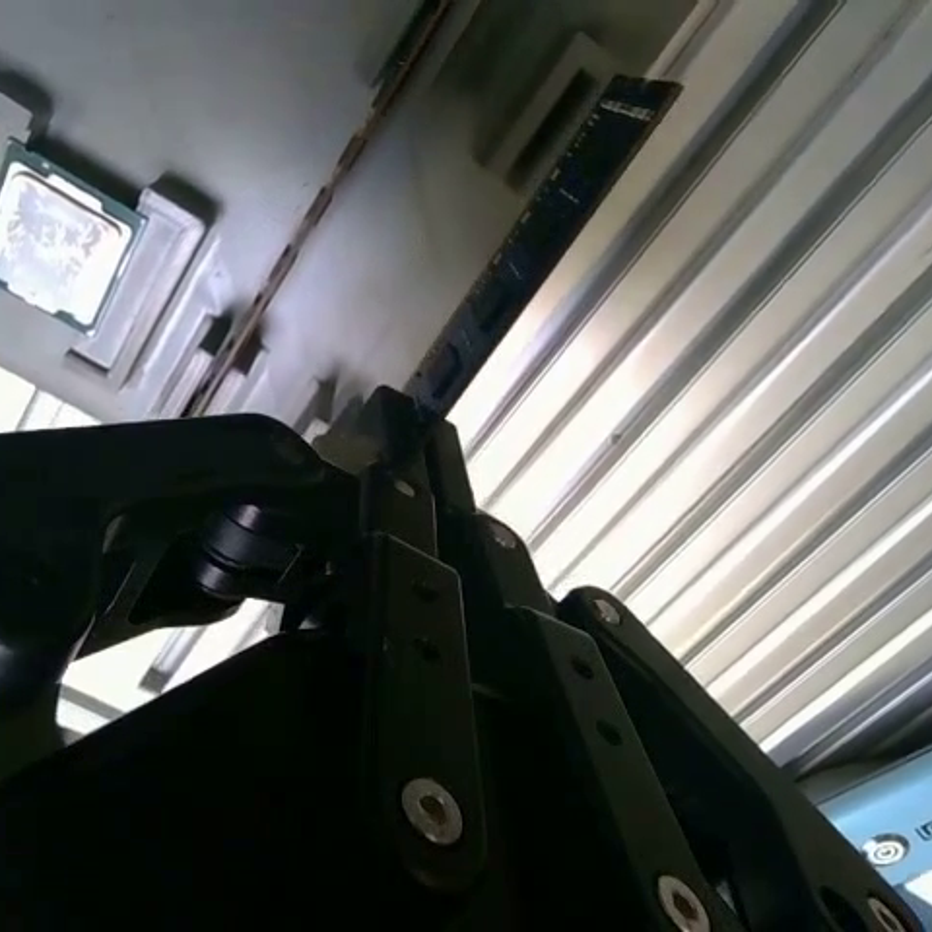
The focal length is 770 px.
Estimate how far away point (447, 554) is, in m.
0.119
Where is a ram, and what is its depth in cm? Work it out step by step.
Location: (534, 224)
Opposite edges: (417, 403), (650, 80)
Apparent size = √((650 - 417)² + (403 - 80)²) = 398 px
True size ≈ 7.2 cm
Distance from the camera = focal length · true size / apparent size = 770 · 7.2 / 398 = 13.9 cm
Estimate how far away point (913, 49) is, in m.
0.190
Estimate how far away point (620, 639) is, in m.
0.106
